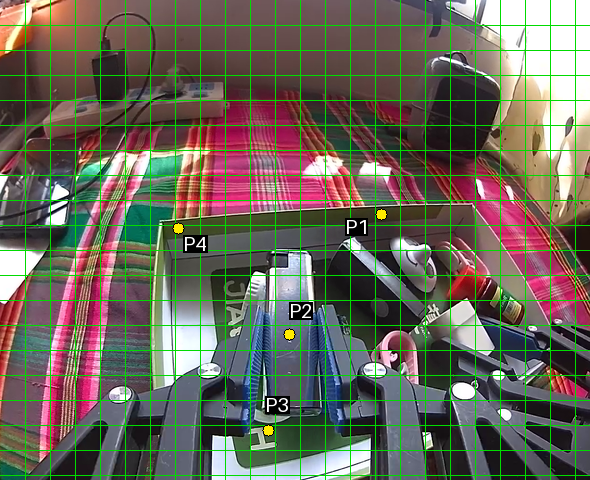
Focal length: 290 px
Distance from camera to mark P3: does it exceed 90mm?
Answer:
yep
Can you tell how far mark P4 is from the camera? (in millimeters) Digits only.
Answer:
163
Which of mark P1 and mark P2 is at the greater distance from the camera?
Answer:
mark P1
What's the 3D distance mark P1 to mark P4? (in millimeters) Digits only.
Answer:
134
